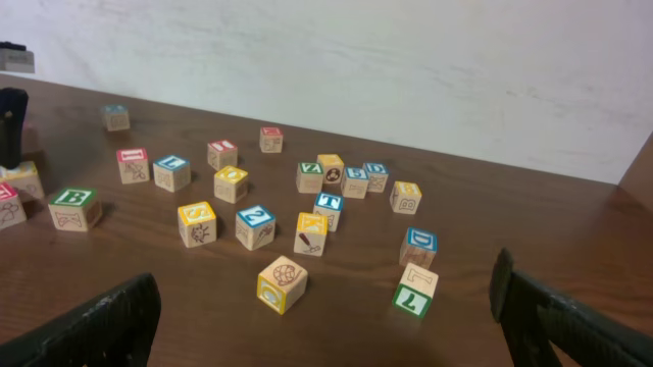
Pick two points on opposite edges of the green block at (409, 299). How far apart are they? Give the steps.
True span ≈ 2.9 cm
Endpoints: (396, 294), (427, 308)
Span in pixels = √((427 − 396)² + (308 − 294)²) = 34 px
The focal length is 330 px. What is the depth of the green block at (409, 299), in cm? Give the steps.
Distance = focal length × true span / span in pixels = 330 × 2.9 / 34 = 28.1 cm
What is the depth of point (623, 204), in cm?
56.9
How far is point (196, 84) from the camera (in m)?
0.590
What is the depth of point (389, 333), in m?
0.279
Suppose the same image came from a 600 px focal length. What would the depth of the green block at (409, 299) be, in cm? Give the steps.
Distance = focal length × true span / span in pixels = 600 × 2.9 / 34 = 51.2 cm
